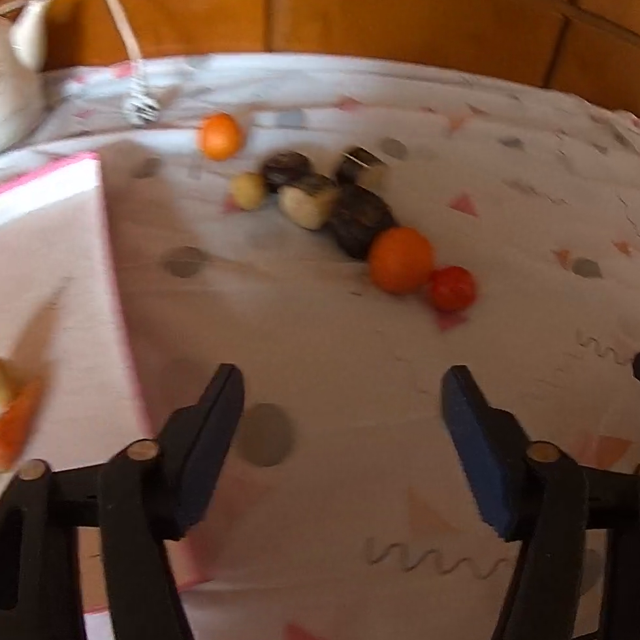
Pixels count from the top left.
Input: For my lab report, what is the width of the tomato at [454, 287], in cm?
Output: 3.2 cm
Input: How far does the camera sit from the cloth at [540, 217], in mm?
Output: 324 mm
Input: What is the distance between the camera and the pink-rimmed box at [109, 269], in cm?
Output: 20.6 cm
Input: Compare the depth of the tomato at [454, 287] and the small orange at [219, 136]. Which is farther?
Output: the small orange
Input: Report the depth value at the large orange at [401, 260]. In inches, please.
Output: 9.1 in
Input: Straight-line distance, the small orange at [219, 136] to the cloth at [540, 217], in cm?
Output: 27.9 cm
